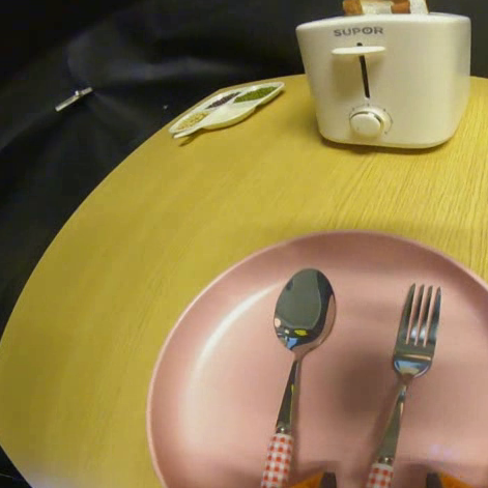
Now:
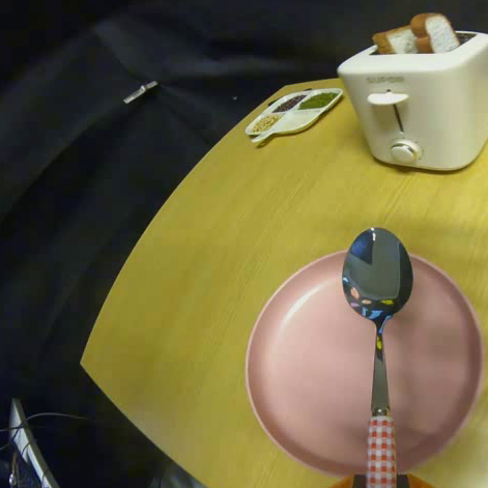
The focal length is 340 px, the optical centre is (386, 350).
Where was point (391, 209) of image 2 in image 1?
[349, 195]
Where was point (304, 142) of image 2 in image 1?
[236, 134]
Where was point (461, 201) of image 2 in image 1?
[443, 181]
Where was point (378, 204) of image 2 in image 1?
[331, 190]
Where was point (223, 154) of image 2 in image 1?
[143, 157]
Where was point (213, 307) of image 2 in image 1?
[114, 336]
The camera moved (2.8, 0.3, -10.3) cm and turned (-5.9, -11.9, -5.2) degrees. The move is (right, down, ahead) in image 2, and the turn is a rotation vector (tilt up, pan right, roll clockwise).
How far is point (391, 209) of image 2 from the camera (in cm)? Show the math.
Match in image 1: (349, 195)
Lens distortion: too large to triangulate
Estimated depth ≈ 32.4 cm
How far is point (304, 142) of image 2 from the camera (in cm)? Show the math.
Match in image 1: (236, 134)
Lens distortion: too large to triangulate
Estimated depth ≈ 40.4 cm
